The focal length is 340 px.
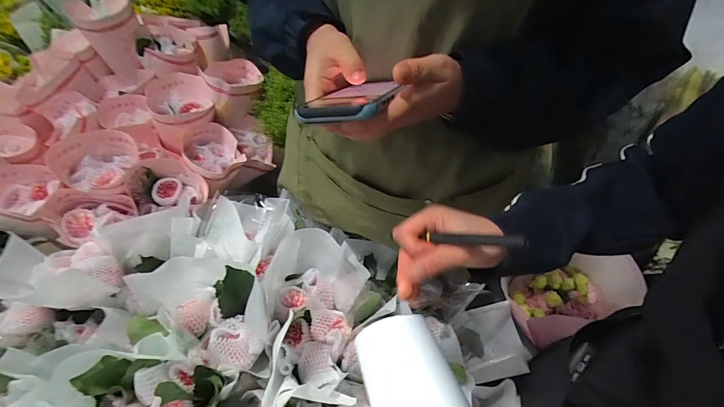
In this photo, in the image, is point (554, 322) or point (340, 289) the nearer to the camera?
point (554, 322)

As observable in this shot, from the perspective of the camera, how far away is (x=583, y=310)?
664 millimetres

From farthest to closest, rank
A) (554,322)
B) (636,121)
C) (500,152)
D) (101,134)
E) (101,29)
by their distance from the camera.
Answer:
(101,29) > (101,134) > (636,121) > (554,322) > (500,152)

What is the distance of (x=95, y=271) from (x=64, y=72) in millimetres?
761

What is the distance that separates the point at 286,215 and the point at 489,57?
57.3cm

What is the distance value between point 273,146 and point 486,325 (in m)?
0.718

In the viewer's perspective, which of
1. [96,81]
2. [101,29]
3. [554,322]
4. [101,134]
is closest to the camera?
[554,322]

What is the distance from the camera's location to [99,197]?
787mm

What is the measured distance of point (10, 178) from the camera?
2.613ft

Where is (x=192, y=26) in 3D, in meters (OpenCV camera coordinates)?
(-0.547, -0.571, 1.102)

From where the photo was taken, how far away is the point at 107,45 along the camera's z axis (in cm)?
100.1

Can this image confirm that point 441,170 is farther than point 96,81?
No

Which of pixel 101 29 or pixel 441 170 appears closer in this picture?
pixel 441 170

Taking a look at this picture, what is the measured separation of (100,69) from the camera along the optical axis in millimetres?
1058

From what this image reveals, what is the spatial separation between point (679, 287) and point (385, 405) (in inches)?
9.07

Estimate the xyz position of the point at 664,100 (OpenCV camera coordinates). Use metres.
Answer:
(0.633, -0.215, 0.716)

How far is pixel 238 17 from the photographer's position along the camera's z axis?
148.0cm

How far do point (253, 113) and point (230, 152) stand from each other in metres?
0.133

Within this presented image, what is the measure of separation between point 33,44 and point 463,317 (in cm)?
169.9

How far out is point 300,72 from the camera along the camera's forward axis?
0.464 m

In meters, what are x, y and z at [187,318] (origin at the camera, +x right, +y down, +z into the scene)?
(-0.288, 0.190, 0.564)

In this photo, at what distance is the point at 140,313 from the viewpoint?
0.655 meters

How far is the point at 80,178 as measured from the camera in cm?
81.5
